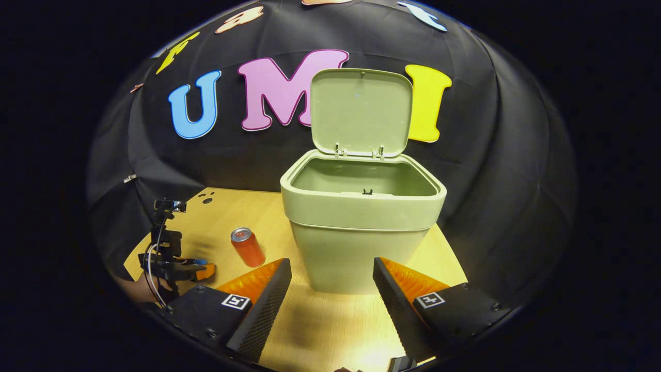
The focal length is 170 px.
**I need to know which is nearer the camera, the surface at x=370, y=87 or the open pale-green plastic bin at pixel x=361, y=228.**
The open pale-green plastic bin at pixel x=361, y=228.

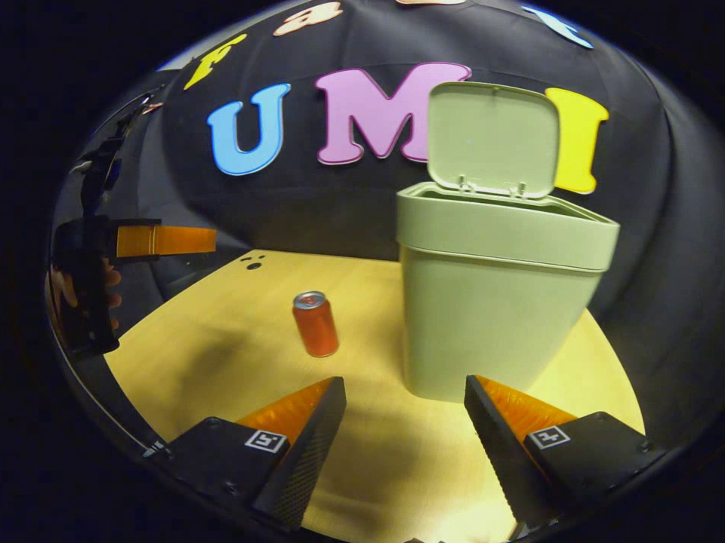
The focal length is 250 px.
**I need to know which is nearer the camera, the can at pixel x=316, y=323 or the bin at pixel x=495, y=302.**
The bin.

